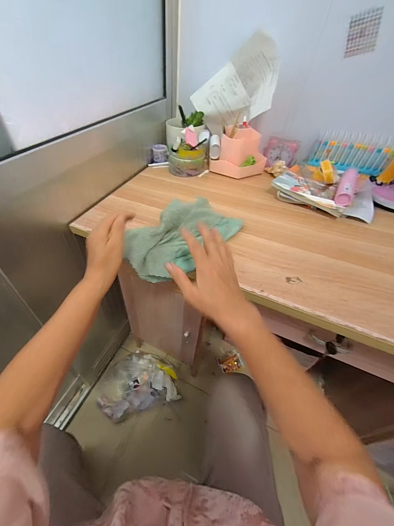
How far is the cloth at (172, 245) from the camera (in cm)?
50.3
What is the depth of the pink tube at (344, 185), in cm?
58.8
